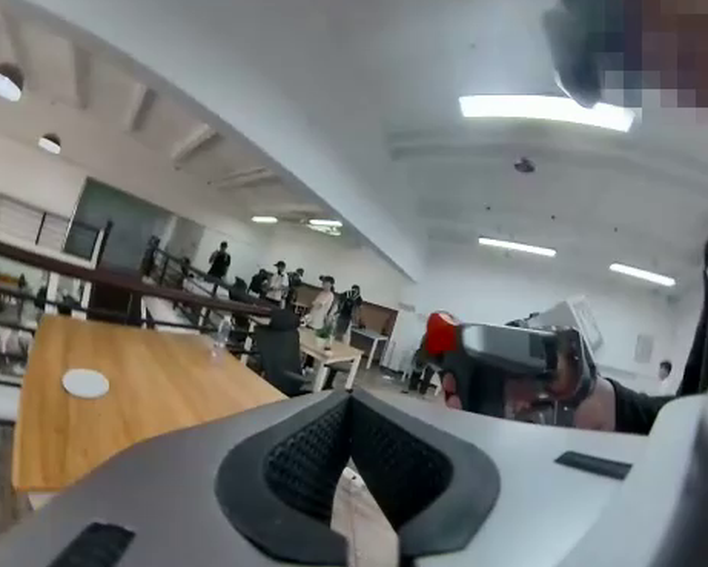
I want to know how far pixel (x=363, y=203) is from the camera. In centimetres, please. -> Approximately 258.2 centimetres.
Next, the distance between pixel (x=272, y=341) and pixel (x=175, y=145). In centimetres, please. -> Approximately 550.3 centimetres.
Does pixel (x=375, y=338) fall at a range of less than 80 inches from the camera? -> No.
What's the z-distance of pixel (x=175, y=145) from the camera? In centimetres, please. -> Approximately 403.3 centimetres.
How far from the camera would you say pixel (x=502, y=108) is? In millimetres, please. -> Approximately 1129 millimetres.
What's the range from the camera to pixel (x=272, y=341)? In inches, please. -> Approximately 68.5 inches.
